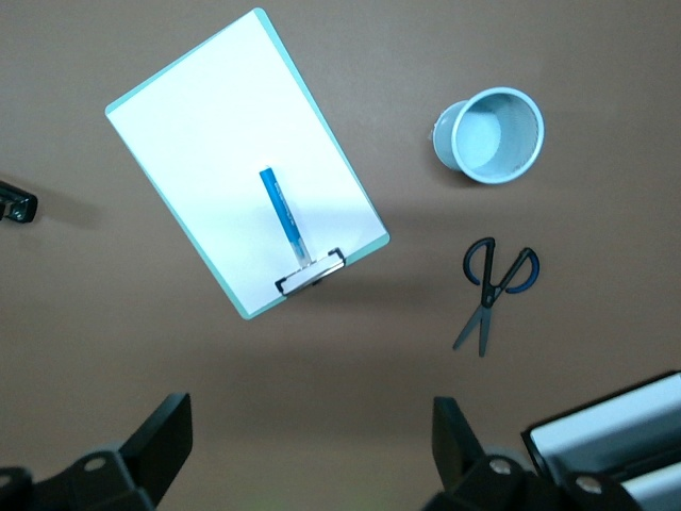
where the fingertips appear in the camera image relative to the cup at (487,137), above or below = below
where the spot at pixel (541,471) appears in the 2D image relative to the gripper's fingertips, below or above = below
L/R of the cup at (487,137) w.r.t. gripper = right
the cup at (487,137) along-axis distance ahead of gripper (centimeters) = 34.1
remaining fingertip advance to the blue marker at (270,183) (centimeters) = 33.9
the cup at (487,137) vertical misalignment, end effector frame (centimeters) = up 16.3
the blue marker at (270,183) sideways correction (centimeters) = left 7.1
